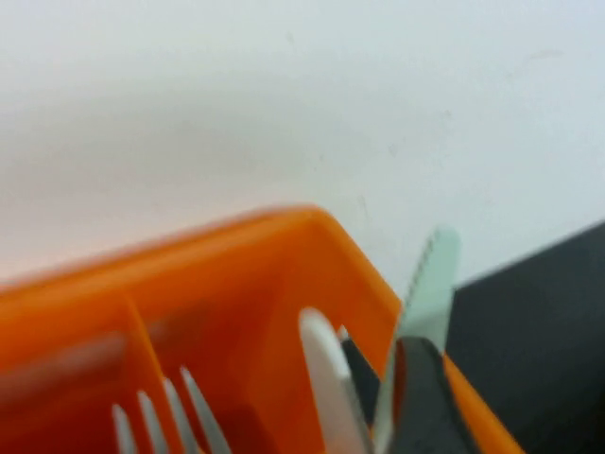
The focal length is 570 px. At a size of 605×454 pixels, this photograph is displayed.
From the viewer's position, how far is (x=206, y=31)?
0.220m

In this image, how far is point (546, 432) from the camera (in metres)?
0.370

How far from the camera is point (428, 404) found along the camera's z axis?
0.277ft

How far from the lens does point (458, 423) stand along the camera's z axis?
8.0 centimetres

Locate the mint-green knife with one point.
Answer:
(426, 283)

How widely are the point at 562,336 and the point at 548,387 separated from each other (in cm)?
5.6

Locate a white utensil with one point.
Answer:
(327, 378)

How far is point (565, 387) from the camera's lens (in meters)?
0.399

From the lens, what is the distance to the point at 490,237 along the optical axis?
44.5 cm

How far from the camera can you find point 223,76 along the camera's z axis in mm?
235

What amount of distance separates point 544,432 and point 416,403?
1.094 feet

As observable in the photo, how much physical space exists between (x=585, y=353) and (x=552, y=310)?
0.041 meters

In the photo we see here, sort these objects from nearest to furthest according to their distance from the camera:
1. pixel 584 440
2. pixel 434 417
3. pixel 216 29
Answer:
pixel 434 417
pixel 216 29
pixel 584 440

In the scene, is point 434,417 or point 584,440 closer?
point 434,417

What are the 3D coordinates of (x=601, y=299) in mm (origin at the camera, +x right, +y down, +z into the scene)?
(252, 54, 480)

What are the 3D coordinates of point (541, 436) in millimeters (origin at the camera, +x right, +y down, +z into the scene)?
(154, 129, 367)

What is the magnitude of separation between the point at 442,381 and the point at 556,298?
418mm

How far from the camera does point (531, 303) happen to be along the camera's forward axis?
1.491 ft
